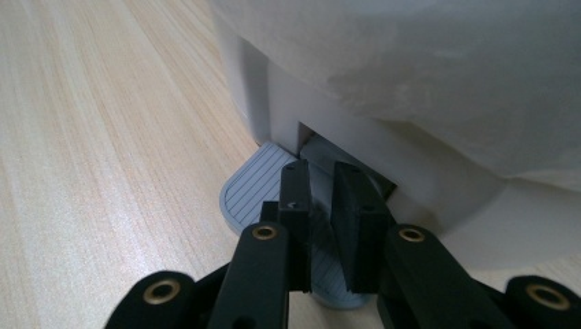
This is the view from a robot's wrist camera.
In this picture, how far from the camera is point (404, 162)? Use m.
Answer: I'd say 0.084 m.
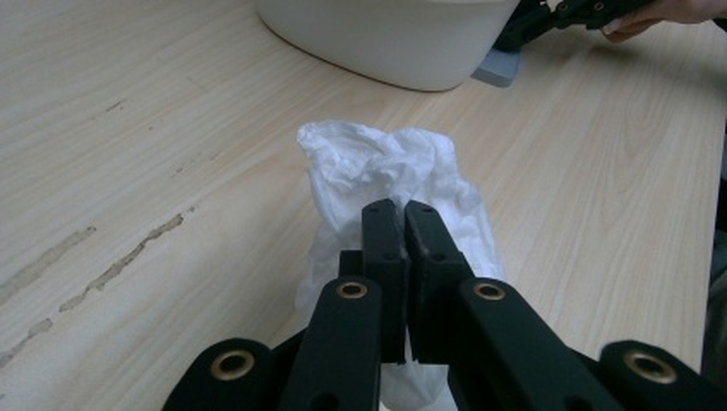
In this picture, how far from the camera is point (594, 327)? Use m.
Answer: I'd say 0.200 m.
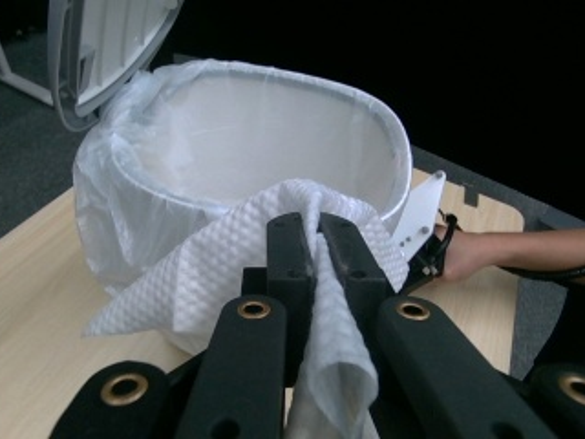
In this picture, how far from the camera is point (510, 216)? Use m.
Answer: I'd say 0.631 m.
